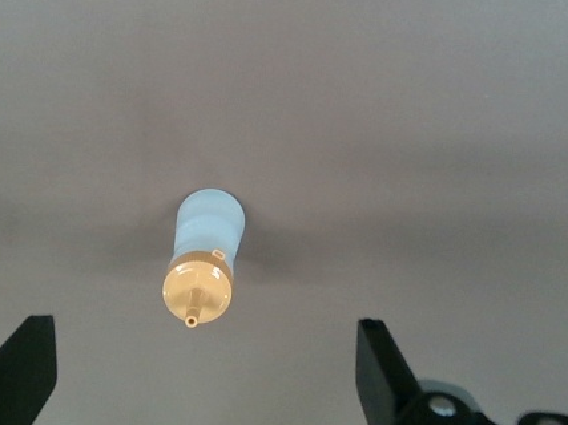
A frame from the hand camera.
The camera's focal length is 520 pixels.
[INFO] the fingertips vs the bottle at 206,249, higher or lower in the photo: lower
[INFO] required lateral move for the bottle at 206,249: left
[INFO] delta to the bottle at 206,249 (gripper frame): 1.7 cm left, 5.5 cm down, 24.8 cm forward
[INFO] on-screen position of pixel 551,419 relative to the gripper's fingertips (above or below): below
